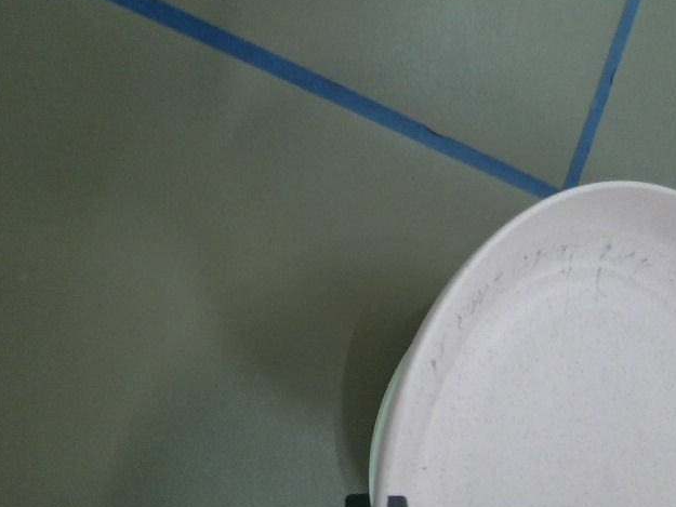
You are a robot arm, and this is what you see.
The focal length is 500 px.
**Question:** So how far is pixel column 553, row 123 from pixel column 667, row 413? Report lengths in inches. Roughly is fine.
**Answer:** 7

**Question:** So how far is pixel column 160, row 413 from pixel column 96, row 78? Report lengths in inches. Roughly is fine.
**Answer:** 6

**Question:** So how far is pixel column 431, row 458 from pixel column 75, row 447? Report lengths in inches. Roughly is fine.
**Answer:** 7

